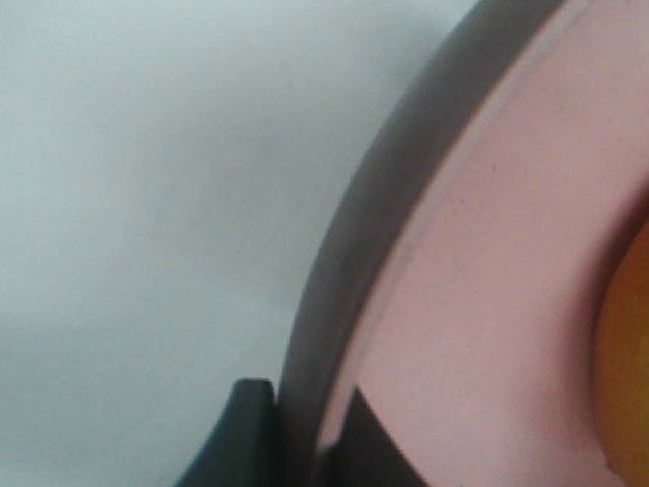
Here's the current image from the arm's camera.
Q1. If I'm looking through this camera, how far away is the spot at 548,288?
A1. Close to 12.9 cm.

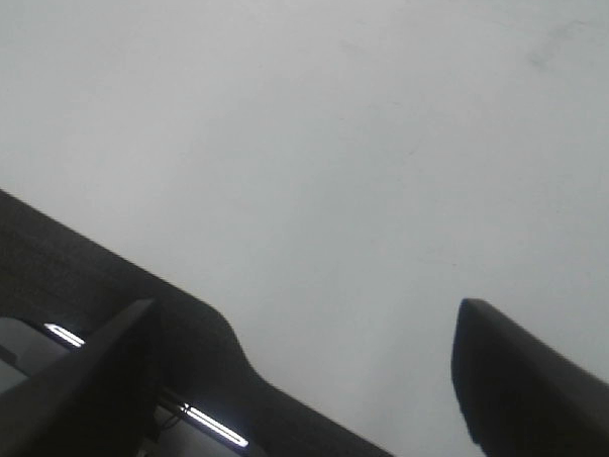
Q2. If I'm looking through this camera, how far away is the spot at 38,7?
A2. Close to 42.4 cm.

